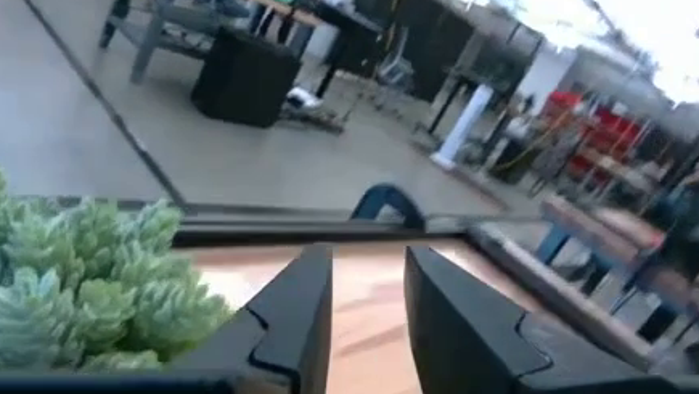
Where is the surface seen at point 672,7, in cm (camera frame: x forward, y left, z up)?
(413.2, -255.7, 150.5)

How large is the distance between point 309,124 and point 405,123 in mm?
1257

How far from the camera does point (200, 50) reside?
12.195ft

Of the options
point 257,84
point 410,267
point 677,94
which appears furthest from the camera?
point 677,94

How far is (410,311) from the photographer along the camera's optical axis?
106mm

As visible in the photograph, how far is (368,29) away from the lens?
13.314 feet

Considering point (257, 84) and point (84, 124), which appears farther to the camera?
point (257, 84)

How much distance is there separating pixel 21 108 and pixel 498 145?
3.632m

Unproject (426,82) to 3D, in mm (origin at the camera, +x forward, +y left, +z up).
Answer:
(4676, -688, 1028)

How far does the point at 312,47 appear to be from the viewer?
4.142 meters

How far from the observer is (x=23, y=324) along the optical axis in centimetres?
14.0

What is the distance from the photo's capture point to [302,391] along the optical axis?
70mm

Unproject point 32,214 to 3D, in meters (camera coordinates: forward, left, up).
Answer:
(0.163, 0.102, -0.006)

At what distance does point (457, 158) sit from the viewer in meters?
4.610

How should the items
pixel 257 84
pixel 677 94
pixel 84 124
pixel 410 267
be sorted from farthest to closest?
pixel 677 94
pixel 257 84
pixel 84 124
pixel 410 267

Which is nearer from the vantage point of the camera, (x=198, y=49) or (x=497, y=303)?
(x=497, y=303)

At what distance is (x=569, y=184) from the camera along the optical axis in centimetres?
446.3

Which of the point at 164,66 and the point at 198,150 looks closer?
the point at 198,150

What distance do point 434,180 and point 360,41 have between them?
1.258 meters

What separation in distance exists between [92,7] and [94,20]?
1.105 feet

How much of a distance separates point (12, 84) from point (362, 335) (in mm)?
2586

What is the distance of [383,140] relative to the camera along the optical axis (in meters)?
4.661

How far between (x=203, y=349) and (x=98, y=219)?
5.39 inches
